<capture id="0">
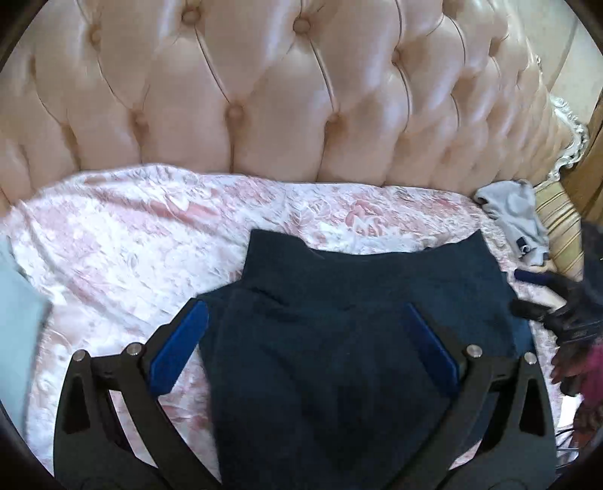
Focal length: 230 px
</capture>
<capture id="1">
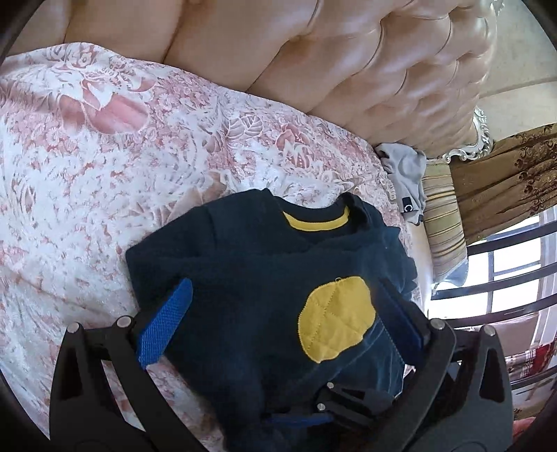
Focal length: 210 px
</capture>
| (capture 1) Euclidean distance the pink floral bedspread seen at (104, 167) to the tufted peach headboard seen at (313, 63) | 28.2 centimetres |
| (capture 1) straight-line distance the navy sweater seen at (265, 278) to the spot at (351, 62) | 31.0 centimetres |
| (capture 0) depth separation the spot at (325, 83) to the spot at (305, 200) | 8.3 centimetres |
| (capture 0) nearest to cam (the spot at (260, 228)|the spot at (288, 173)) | the spot at (260, 228) |
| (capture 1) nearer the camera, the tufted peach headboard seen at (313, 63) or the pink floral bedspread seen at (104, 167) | the pink floral bedspread |
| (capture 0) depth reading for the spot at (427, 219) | 35.6 centimetres |
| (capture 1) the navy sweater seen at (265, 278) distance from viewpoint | 14.5 centimetres |
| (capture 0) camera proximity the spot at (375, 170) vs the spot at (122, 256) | the spot at (122, 256) |
